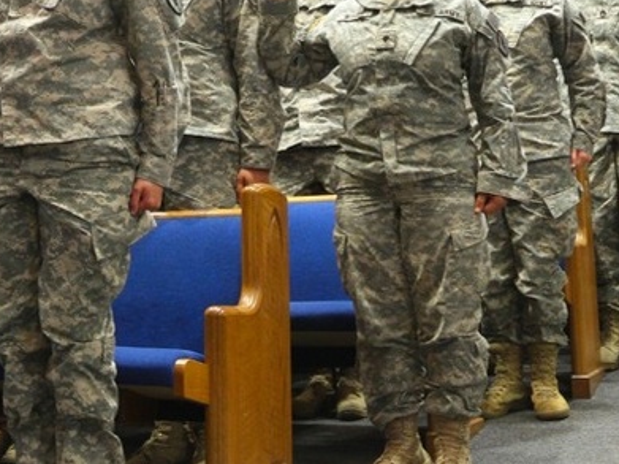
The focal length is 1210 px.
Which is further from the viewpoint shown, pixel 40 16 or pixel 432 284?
pixel 432 284

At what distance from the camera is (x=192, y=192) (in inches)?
124

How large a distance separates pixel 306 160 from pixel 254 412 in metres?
1.45

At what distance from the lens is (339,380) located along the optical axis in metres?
3.91

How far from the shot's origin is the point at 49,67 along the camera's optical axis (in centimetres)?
223

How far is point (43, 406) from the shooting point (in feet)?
7.50

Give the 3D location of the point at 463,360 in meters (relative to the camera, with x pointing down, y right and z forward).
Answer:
(0.30, 0.35, 2.90)

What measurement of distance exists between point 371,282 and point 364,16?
66cm

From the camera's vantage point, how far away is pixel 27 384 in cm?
226

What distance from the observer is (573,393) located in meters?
3.91

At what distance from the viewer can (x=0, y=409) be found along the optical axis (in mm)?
2724

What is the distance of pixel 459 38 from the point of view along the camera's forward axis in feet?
9.70

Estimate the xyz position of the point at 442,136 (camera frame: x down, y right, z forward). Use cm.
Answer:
(-22, 31, 290)

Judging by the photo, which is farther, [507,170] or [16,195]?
[507,170]

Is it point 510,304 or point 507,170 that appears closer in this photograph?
point 507,170

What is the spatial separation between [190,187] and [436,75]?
693 mm

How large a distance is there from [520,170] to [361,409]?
113 centimetres

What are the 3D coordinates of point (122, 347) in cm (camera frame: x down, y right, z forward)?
(25, -41, 261)

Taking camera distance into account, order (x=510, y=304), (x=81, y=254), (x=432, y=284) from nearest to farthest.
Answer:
(x=81, y=254), (x=432, y=284), (x=510, y=304)

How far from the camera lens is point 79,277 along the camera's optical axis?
2223mm

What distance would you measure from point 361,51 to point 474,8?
11.6 inches

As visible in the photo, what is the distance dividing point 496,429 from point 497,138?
0.95 m

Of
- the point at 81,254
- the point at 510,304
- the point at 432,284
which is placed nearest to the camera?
the point at 81,254
